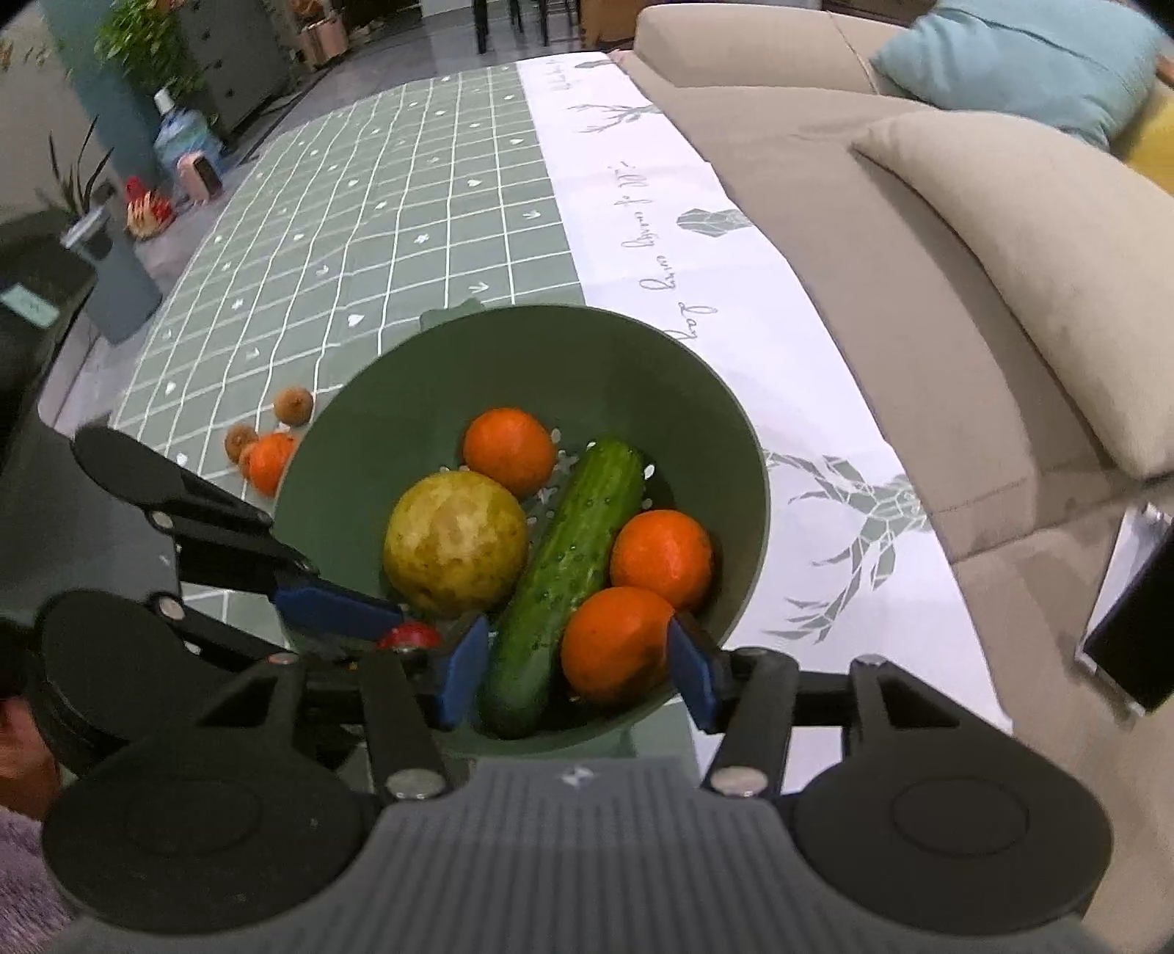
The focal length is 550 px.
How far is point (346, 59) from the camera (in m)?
2.896
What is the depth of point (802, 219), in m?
0.396
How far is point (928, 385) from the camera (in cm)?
30.5
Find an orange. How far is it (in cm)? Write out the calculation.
Position in the image: (616, 643)
Edges: (606, 706), (624, 585)
Apparent size = √((624 - 606)² + (706 - 585)²) = 122 px
Real size ≈ 4.2 cm
Distance = focal length · real size / apparent size = 550 · 4.2 / 122 = 18.9 cm
